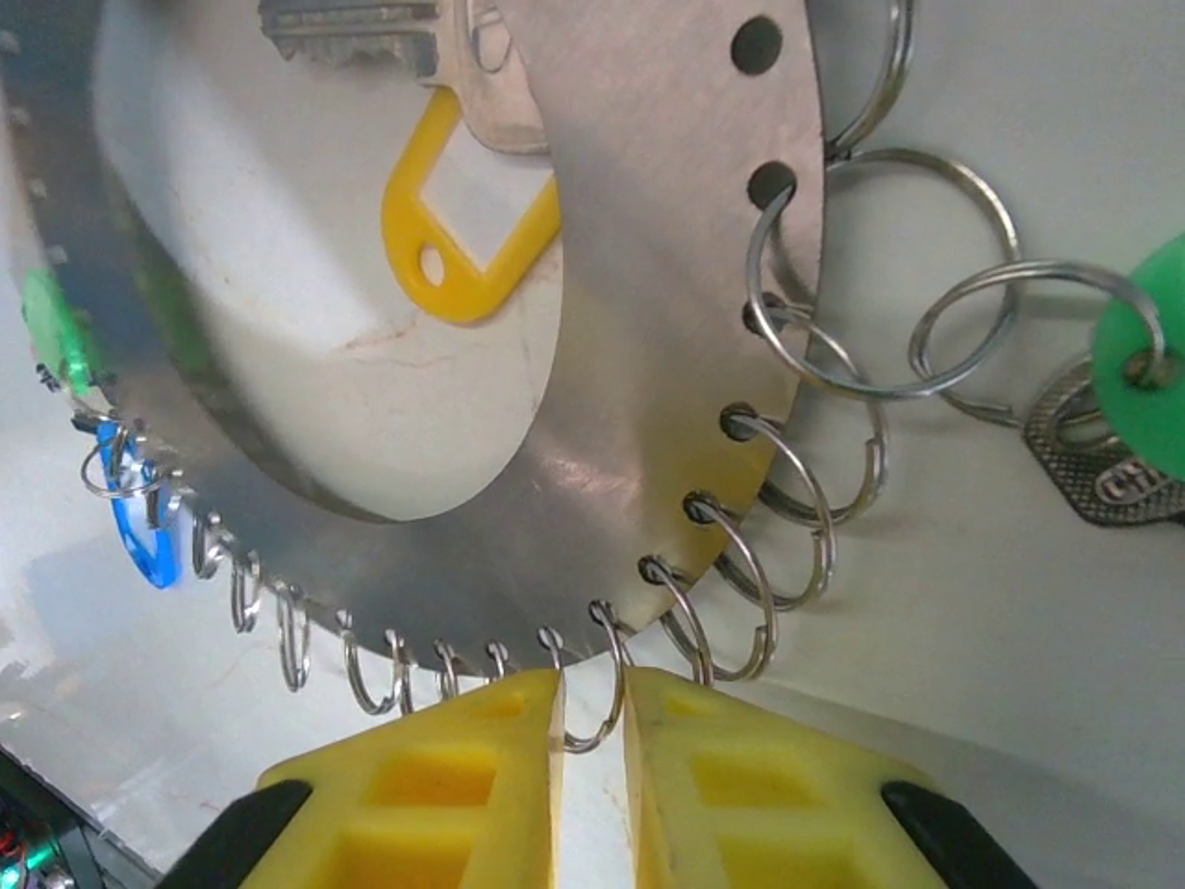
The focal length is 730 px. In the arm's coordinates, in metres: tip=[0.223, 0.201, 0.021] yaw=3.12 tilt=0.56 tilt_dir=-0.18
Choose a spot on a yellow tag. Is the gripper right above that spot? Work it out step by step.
Yellow tag: pixel (471, 291)
Where the gripper would land: (637, 662)
Error right in the picture ≈ -0.025 m
Error up in the picture ≈ 0.049 m
Picture right, in the arm's axes = (cos(yaw), sin(yaw)) = (cos(3.12), sin(3.12)) = (-1.000, 0.022)
Picture up, in the arm's axes = (-sin(yaw), cos(yaw)) = (-0.022, -1.000)
Move = error right · picture right + error up · picture up = -0.025 · (-1.000, 0.022) + 0.049 · (-0.022, -1.000) = (0.024, -0.050) m
Target = tip + move = (0.223, 0.201) + (0.024, -0.050) = (0.247, 0.151) m
Length of the move = √(0.024² + (-0.050)²) = 0.055 m
Lined up (within 0.02 m)? 0.055 ≥ 0.02, so no
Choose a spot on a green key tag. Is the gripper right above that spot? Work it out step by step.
Green key tag: pixel (1145, 415)
Where the gripper would land: (637, 662)
Error right in the picture ≈ 0.047 m
Error up in the picture ≈ 0.046 m
Picture right, in the arm's axes = (cos(yaw), sin(yaw)) = (cos(3.12), sin(3.12)) = (-1.000, 0.022)
Picture up, in the arm's axes = (-sin(yaw), cos(yaw)) = (-0.022, -1.000)
Move = error right · picture right + error up · picture up = 0.047 · (-1.000, 0.022) + 0.046 · (-0.022, -1.000) = (-0.048, -0.045) m
Target = tip + move = (0.223, 0.201) + (-0.048, -0.045) = (0.175, 0.156) m
Length of the move = √((-0.048)² + (-0.045)²) = 0.066 m
Lined up (within 0.02 m)? 0.066 ≥ 0.02, so no
